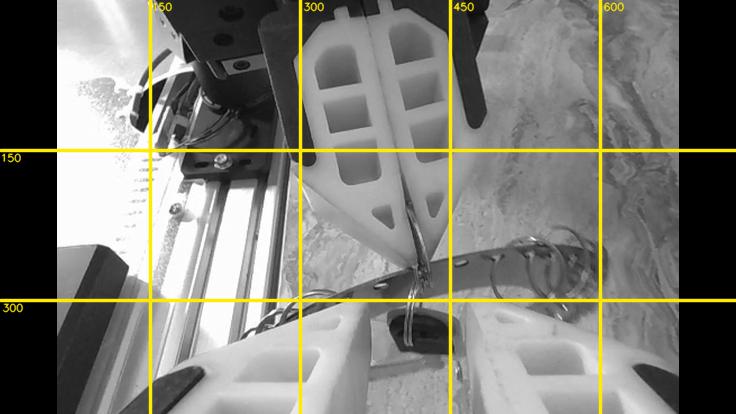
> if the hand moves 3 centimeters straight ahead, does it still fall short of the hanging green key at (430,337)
no
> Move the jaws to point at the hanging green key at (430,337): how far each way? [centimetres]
right by 0, then down by 2
